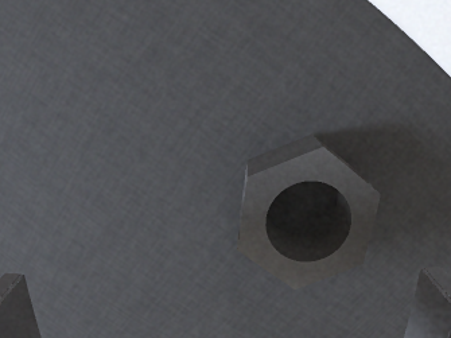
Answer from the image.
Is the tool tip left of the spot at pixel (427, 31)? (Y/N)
Y

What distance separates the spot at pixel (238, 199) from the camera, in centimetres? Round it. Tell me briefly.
13cm from the camera.

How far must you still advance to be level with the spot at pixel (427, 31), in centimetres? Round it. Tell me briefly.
4cm ahead.

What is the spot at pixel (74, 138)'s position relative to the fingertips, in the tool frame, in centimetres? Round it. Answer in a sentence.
Travel 5cm left, 4cm up and 4cm forward.

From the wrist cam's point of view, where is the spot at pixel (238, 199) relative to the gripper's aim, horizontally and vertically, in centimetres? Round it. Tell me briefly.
1cm right and 2cm up, roughly.

